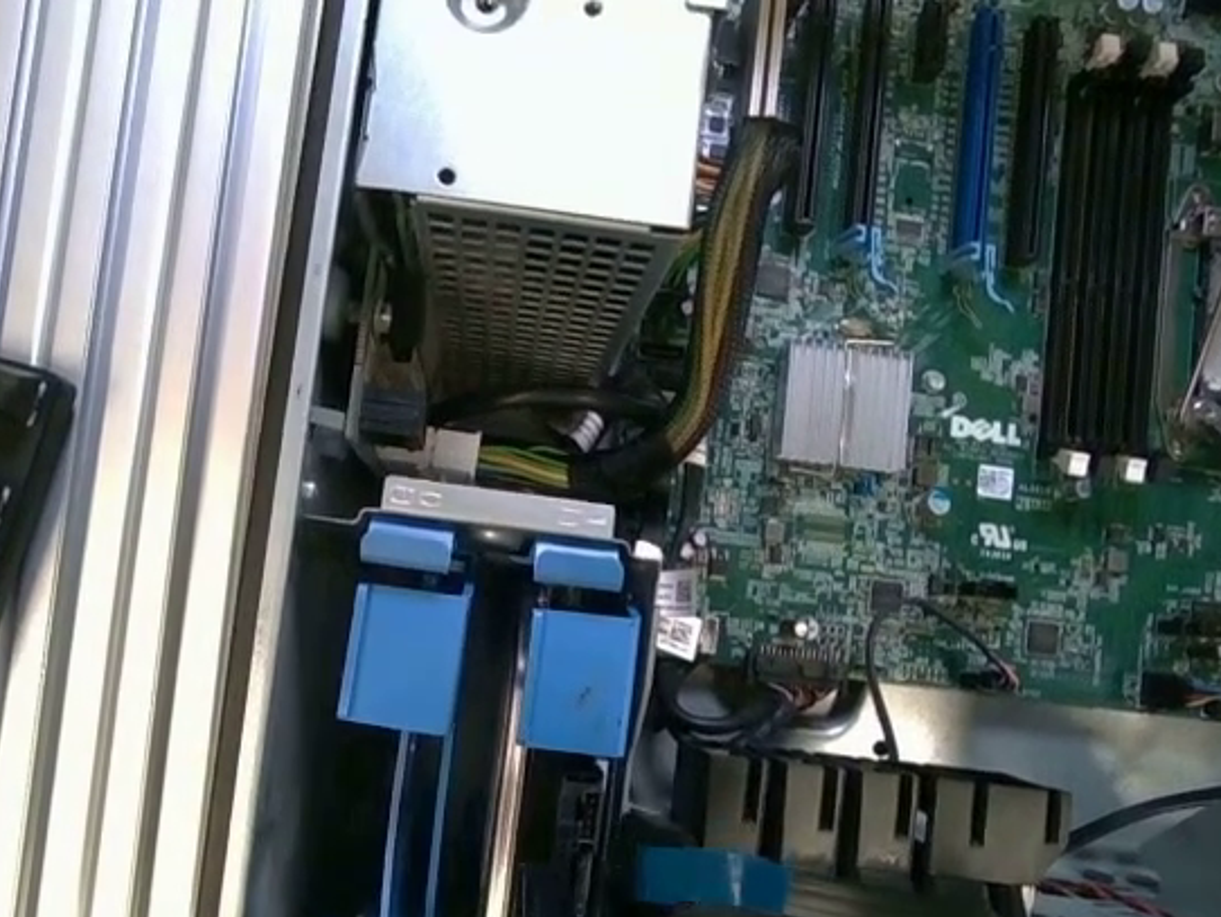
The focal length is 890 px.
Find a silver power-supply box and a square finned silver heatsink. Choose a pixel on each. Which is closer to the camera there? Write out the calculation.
Silver power-supply box: pixel (532, 125), depth ≈ 16.2 cm
Square finned silver heatsink: pixel (848, 388), depth ≈ 30.5 cm
Compare the depths: 16.2 < 30.5
Answer: silver power-supply box
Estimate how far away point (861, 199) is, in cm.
31.1
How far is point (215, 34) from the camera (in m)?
0.333
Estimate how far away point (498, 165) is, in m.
0.161
